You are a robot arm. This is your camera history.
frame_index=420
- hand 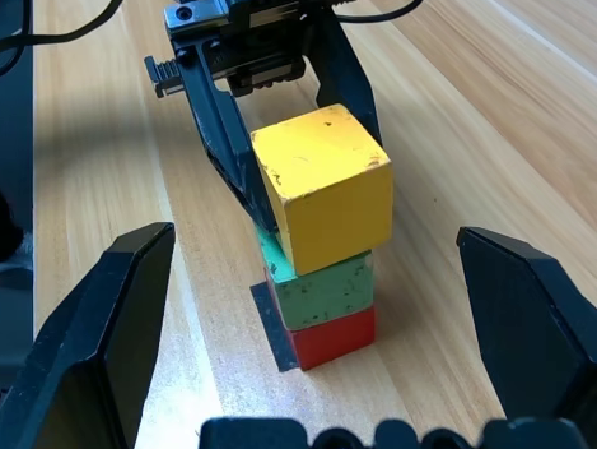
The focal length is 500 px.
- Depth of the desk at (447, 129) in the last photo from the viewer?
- 13.2 inches
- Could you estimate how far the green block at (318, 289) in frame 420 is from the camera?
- 7.9 inches
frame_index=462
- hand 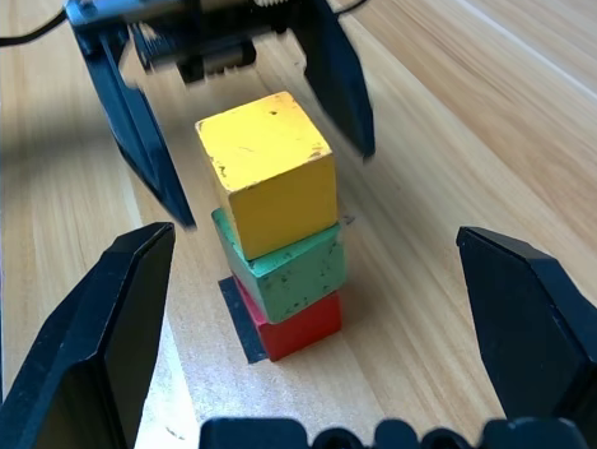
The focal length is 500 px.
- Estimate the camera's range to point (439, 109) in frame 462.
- 13.4 inches
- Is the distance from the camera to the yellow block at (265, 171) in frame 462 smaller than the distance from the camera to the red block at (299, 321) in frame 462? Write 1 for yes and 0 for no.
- 1
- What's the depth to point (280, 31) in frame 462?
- 9.4 inches
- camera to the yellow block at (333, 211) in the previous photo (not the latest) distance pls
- 6.8 inches
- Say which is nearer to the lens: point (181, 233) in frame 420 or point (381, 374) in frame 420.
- point (381, 374) in frame 420
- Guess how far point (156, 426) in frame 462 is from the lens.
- 9.0 inches
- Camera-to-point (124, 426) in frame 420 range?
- 3.5 inches
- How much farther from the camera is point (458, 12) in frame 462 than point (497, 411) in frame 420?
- 7.5 inches
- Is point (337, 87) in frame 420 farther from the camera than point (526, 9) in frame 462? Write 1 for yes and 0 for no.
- 0
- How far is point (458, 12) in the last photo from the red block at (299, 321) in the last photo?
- 12.3 inches
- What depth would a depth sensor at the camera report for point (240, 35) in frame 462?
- 9.1 inches
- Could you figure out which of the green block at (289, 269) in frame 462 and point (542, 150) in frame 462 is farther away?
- point (542, 150) in frame 462
